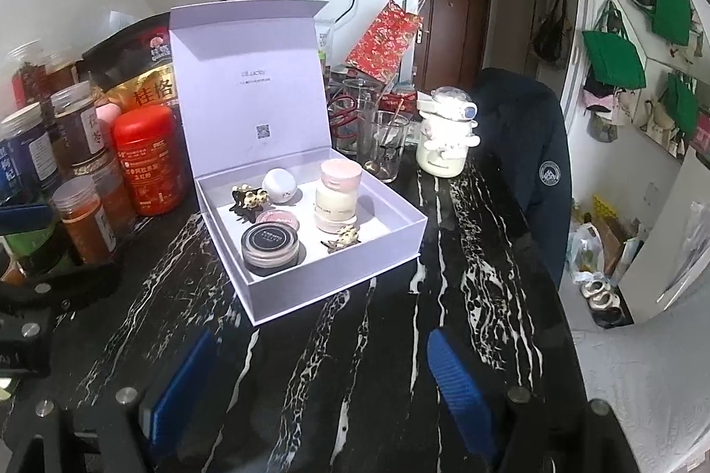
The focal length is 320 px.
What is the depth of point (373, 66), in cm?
82.9
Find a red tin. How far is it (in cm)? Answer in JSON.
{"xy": [149, 158], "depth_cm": 38.6}
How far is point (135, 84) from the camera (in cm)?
39.1
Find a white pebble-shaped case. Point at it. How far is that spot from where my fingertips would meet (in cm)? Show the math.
Where the fingertips would meet: pixel (323, 329), depth ≈ 12.9 cm
White pebble-shaped case: pixel (279, 185), depth ≈ 44.3 cm
Forward = object depth - fingertip depth = 44.3 - 12.9 = 31.4 cm
Right of the fingertips ≈ -5.9 cm
Down from the fingertips ≈ -11.8 cm
Total distance = √(forward² + right² + down²) = √(31.4² + (-5.9)² + (-11.8)²) = 34.1 cm
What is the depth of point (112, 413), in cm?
6.4
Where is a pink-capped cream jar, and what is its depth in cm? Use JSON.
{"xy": [338, 194], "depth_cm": 38.0}
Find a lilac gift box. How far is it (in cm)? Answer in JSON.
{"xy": [397, 207], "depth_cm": 40.9}
